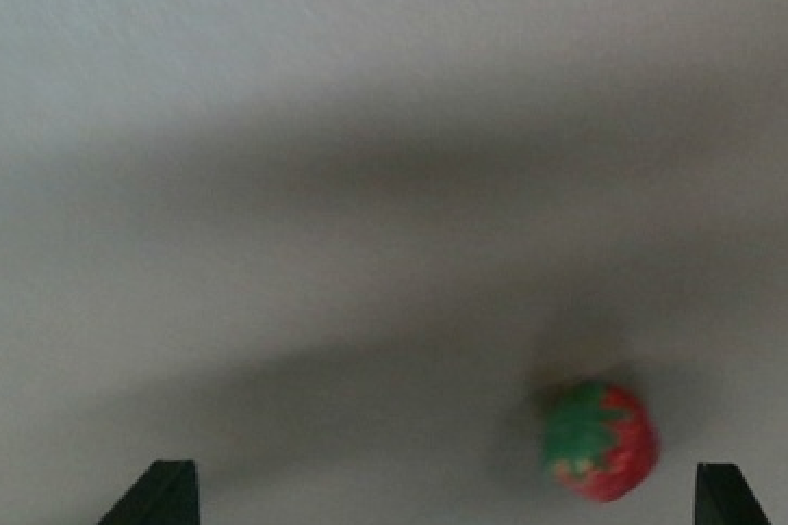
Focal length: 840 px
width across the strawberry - 1.2 in
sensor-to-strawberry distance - 8.6 in
